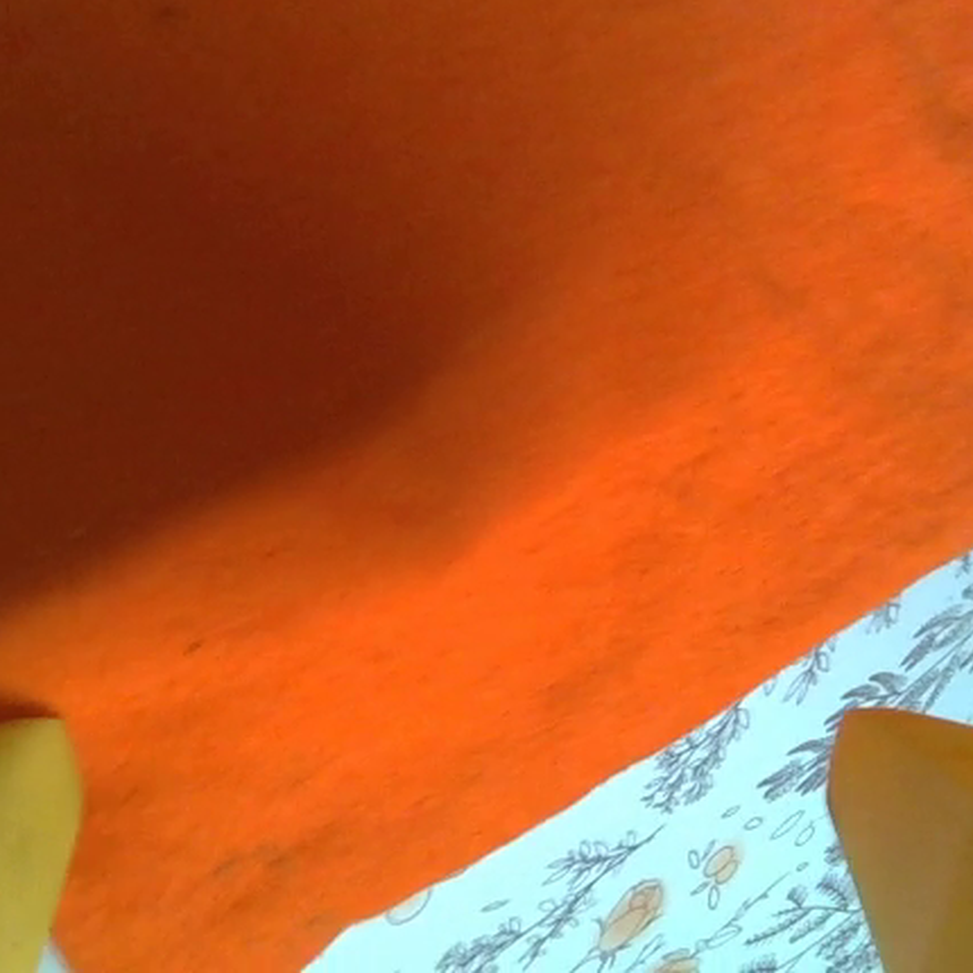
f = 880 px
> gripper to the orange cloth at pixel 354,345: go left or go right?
left
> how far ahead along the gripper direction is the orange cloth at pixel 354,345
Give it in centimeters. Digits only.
2.3
